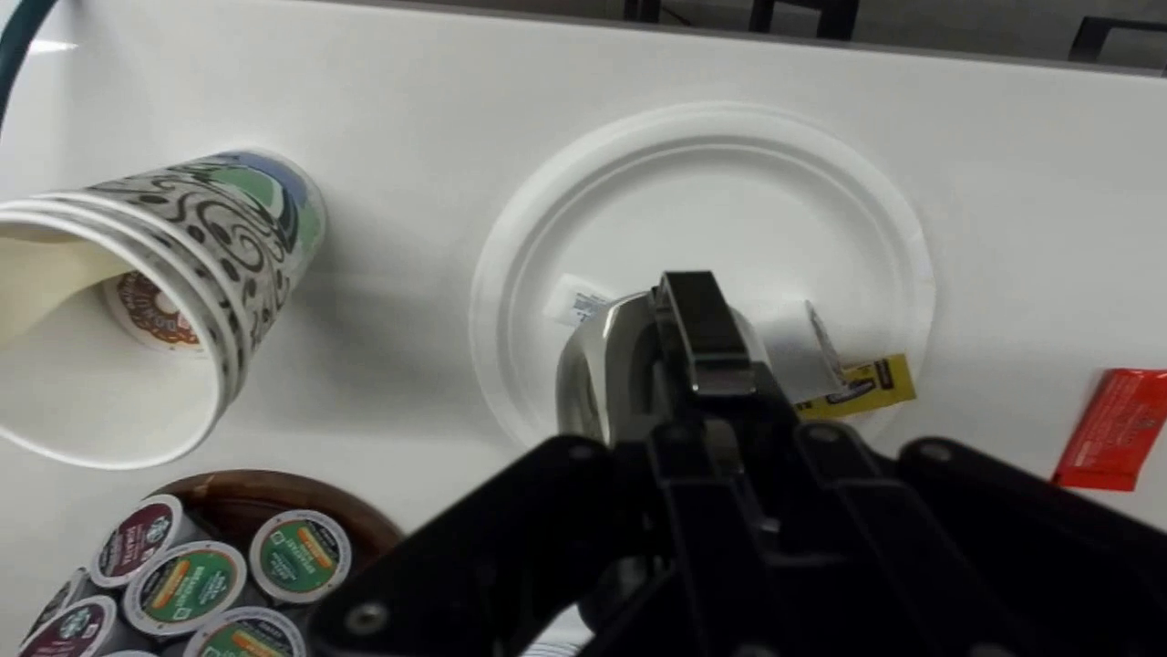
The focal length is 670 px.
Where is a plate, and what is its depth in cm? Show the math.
Position in the image: (707, 185)
Endpoints: (470, 299), (917, 219)
Size in pixels = sqrt((917 - 470)**2 + (299 - 219)**2) = 454 px
Actual size ~ 21.6 cm
Depth = focal length * actual size / size in pixels = 670 * 21.6 / 454 = 31.9 cm
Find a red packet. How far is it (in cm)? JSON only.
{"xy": [1120, 425], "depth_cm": 37.5}
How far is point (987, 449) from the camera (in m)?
0.386
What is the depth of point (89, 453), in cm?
23.0
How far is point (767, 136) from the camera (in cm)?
29.3
